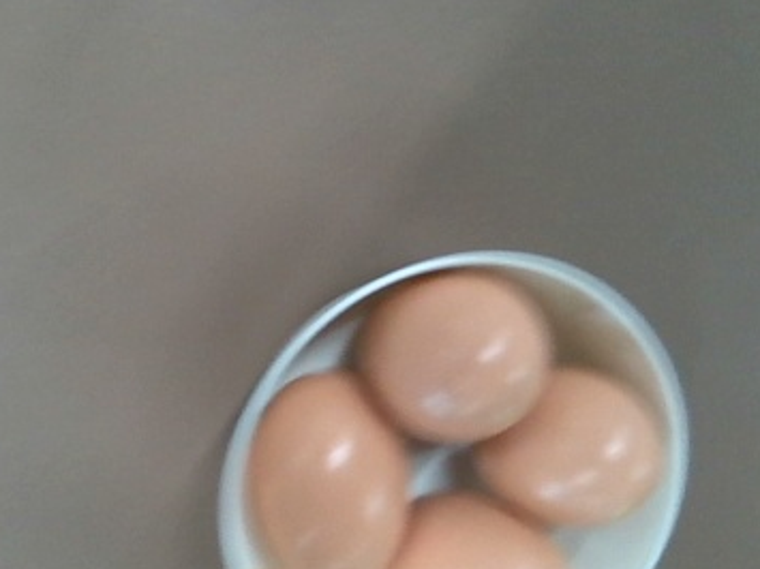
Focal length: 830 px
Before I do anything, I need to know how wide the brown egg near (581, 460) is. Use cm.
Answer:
4.1 cm
